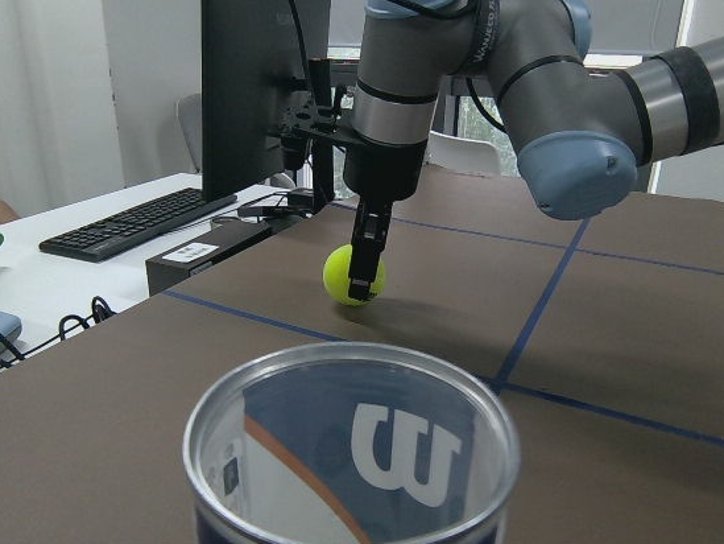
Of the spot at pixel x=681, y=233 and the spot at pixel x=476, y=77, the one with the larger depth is the spot at pixel x=681, y=233.
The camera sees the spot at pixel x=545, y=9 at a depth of 49 centimeters.
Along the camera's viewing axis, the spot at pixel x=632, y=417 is 51 centimeters out.
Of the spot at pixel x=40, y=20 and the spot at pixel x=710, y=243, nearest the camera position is the spot at pixel x=710, y=243.
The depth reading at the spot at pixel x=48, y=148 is 225 centimeters.
